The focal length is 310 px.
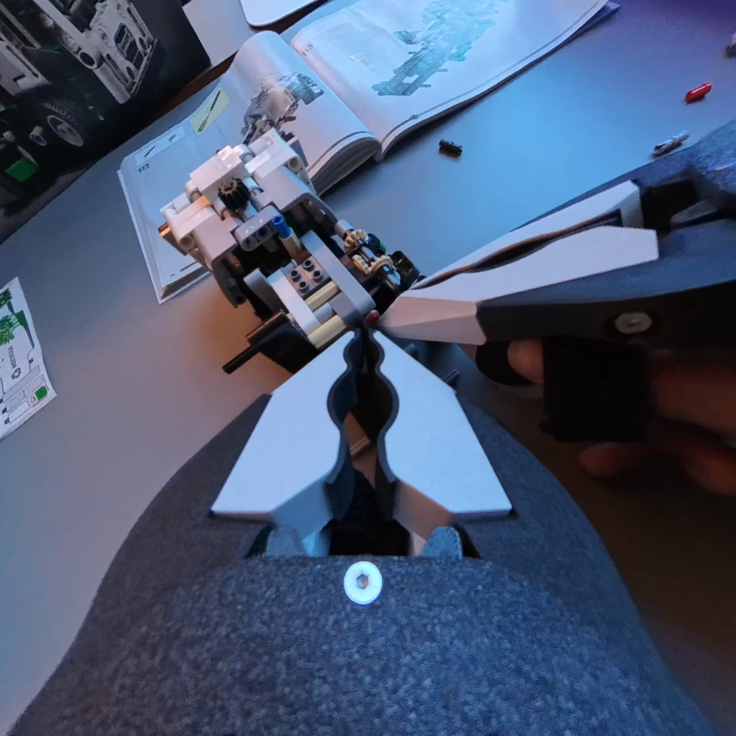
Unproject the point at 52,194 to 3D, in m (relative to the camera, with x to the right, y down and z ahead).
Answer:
(-0.303, -0.167, 0.297)

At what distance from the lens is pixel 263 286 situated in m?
0.140

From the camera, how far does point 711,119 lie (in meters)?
0.173

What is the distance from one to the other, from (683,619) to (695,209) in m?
0.140

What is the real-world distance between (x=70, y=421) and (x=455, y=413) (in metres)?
0.255

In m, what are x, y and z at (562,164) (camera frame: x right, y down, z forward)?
(0.117, -0.122, 0.185)

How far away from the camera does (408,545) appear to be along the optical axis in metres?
0.140

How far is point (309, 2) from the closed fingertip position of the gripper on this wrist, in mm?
379

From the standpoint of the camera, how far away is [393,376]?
10.5 centimetres

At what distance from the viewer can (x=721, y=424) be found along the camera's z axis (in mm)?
74

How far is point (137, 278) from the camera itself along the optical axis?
23.7cm

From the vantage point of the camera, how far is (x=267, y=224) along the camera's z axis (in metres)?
0.135

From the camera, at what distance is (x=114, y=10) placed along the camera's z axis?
25.3 centimetres

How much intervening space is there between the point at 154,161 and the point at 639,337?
0.369 meters

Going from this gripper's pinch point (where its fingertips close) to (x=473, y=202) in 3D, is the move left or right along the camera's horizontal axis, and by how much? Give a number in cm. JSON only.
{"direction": "right", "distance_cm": 6.6}

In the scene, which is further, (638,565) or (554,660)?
(638,565)

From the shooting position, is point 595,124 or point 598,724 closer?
point 598,724

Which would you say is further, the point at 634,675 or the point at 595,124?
the point at 595,124

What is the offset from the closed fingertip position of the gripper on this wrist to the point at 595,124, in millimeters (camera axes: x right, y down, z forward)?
(139, -134, 36)

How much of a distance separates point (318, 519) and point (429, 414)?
0.134 feet

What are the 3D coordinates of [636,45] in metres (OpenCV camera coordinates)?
(0.175, -0.210, 0.201)

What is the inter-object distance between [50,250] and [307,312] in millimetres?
301

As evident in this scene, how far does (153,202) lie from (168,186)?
19 millimetres

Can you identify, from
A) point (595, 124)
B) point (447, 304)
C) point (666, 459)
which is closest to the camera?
point (447, 304)

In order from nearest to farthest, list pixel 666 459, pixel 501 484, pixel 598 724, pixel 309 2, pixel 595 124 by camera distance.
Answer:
1. pixel 598 724
2. pixel 501 484
3. pixel 666 459
4. pixel 595 124
5. pixel 309 2

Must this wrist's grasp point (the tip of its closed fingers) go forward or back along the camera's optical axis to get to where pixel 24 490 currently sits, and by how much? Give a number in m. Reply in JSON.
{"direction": "forward", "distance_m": 0.045}

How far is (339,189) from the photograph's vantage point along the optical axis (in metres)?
0.220
